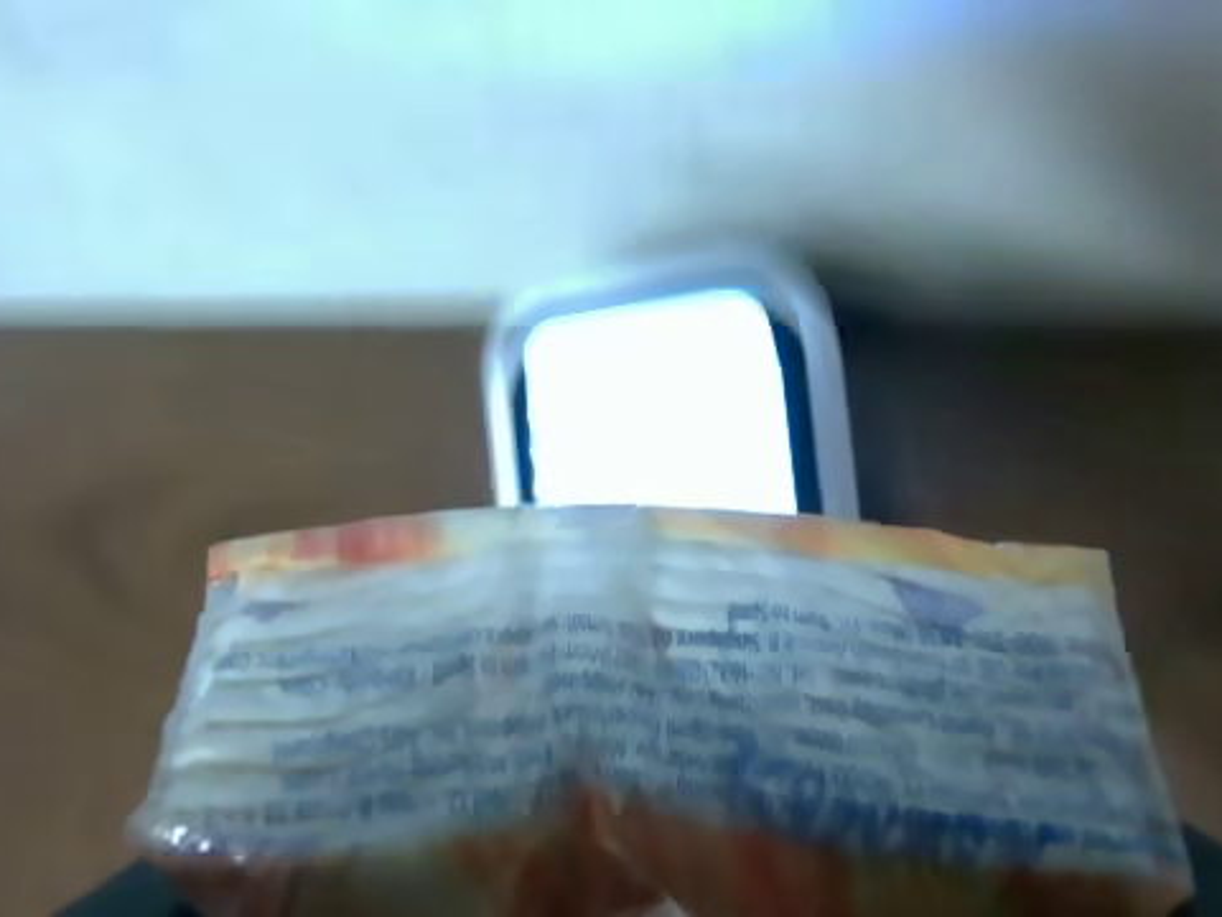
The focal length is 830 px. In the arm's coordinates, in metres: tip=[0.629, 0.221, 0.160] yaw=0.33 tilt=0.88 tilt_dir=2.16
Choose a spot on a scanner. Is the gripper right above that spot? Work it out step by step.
Scanner: at (668, 393)
Where the gripper would land: (627, 758)
Error right in the picture ≈ -0.014 m (measured parallel to the ground, though from here the point appears right of the landing spot)
Error up in the picture ≈ 0.084 m
Picture right, in the arm's axes = (cos(yaw), sin(yaw)) = (cos(0.33), sin(0.33)) = (0.946, 0.324)
Picture up, in the arm's axes = (-sin(yaw), cos(yaw)) = (-0.324, 0.946)
Move = error right × picture right + error up × picture up = -0.014 × (0.946, 0.324) + 0.084 × (-0.324, 0.946) = (-0.040, 0.075) m
Target = tip + move = (0.629, 0.221) + (-0.040, 0.075) = (0.589, 0.296) m
Distance to move = √((-0.040)² + 0.075²) = 0.085 m
Lined up (within 0.02 m)? 0.085 ≥ 0.02, so no
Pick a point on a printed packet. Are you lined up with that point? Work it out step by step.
Printed packet: at (650, 673)
Where the gripper would land: (627, 758)
Error right in the picture ≈ 0.012 m
Error up in the picture ≈ 0.004 m
Picture right, in the arm's axes = (cos(yaw), sin(yaw)) = (cos(0.33), sin(0.33)) = (0.946, 0.324)
Picture up, in the arm's axes = (-sin(yaw), cos(yaw)) = (-0.324, 0.946)
Move = error right × picture right + error up × picture up = 0.012 × (0.946, 0.324) + 0.004 × (-0.324, 0.946) = (0.010, 0.008) m
Target = tip + move = (0.629, 0.221) + (0.010, 0.008) = (0.639, 0.229) m
Distance to move = √(0.010² + 0.008²) = 0.013 m
Lined up (within 0.02 m)? 0.013 < 0.02, so yes
